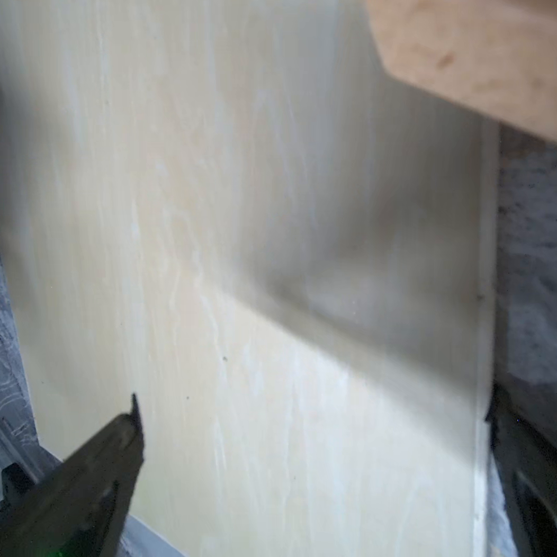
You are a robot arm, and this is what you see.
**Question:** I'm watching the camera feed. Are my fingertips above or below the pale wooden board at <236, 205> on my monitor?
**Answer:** Below.

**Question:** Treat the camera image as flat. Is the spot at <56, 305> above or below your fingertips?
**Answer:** Above.

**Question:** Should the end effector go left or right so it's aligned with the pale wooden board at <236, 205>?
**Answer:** Left.

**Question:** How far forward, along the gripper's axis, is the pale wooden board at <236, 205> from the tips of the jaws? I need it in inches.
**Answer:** Approx. 2.0 inches.

